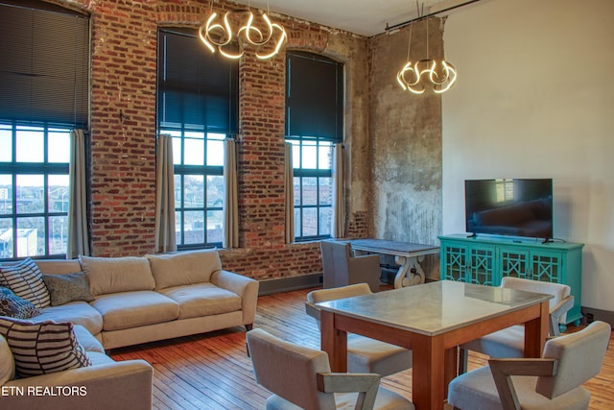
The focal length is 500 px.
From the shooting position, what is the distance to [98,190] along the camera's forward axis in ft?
19.5

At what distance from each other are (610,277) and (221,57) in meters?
5.70

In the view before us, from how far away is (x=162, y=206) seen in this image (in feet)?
21.2

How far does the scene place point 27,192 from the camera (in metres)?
5.75

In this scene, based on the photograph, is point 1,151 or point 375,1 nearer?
point 1,151

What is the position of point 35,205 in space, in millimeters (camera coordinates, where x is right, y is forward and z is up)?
(-3172, 5809, -11)

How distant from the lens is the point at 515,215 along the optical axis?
6.09 meters

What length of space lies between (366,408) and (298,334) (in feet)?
10.5

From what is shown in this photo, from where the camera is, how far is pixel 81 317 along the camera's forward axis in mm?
4336

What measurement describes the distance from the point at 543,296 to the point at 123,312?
11.7 ft

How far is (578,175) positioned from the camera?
5848 millimetres

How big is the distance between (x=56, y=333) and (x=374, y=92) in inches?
272

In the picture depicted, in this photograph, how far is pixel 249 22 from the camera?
161 inches

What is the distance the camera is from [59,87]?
5852 mm

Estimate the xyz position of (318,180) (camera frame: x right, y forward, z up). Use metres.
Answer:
(0.20, 8.31, 0.40)

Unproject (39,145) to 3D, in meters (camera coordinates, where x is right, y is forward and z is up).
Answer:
(-3.12, 5.82, 0.70)

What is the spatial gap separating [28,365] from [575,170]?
229 inches

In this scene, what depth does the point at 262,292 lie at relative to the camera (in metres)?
7.34

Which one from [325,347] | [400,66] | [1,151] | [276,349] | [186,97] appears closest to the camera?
[276,349]

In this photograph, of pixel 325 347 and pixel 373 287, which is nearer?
pixel 325 347

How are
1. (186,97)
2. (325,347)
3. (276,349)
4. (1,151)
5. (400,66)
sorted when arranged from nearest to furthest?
1. (276,349)
2. (325,347)
3. (1,151)
4. (186,97)
5. (400,66)

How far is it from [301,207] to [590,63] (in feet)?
14.5
